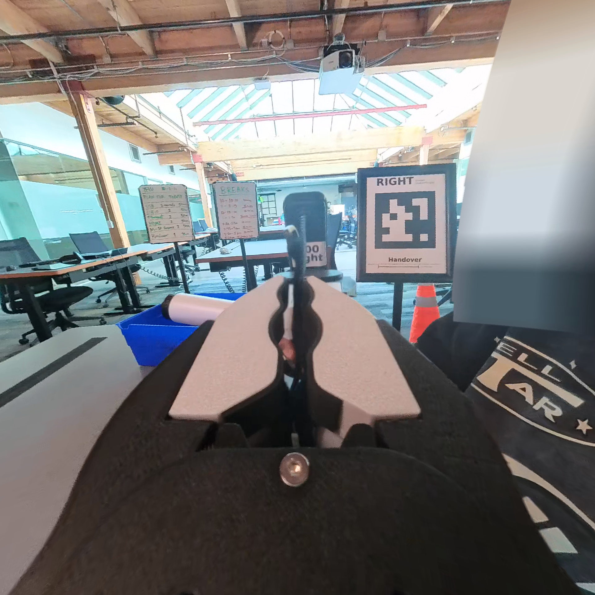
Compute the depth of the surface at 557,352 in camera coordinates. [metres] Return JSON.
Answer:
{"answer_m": 0.232}
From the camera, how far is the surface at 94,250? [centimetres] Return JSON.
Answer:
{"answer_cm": 349.2}
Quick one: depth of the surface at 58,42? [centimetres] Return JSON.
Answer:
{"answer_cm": 328.0}
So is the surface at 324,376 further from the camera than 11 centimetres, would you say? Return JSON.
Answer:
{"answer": false}
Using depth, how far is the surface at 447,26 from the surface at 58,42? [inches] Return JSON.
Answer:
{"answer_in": 201.0}
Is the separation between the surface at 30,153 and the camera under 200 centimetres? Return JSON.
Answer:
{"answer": false}
